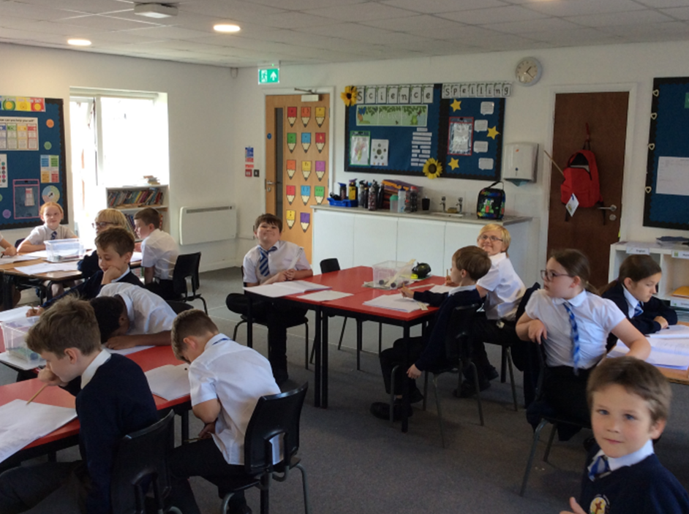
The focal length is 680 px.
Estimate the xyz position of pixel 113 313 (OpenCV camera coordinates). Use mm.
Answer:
(-1056, 257, 3088)

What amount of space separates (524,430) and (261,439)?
2155mm

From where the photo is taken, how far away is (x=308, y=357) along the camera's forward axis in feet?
17.2

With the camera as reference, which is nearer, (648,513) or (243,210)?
(648,513)

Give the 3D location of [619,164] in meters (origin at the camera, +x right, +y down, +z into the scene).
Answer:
(2.54, -0.85, 6.38)

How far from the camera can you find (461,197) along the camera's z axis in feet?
24.2

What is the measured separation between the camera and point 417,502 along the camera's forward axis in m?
3.26

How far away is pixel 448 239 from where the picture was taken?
691 centimetres

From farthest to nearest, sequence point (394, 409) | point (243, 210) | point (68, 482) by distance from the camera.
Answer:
point (243, 210)
point (394, 409)
point (68, 482)

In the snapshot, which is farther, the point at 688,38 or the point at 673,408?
the point at 688,38

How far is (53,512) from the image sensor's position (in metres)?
2.15

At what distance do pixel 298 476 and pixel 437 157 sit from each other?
4773 millimetres

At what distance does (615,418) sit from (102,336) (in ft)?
7.42

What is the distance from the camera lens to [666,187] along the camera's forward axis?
6163 millimetres

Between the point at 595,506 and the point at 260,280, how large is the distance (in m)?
3.58

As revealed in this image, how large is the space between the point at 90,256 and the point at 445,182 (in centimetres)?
399

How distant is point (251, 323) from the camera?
471cm

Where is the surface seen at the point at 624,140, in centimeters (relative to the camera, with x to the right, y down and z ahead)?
(257, -107, 634)

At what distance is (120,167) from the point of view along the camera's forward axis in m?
8.25

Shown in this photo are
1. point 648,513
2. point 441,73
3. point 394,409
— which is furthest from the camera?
point 441,73

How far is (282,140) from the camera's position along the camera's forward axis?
881 cm

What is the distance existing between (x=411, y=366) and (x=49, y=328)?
2137mm

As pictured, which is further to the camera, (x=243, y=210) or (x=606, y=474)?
(x=243, y=210)
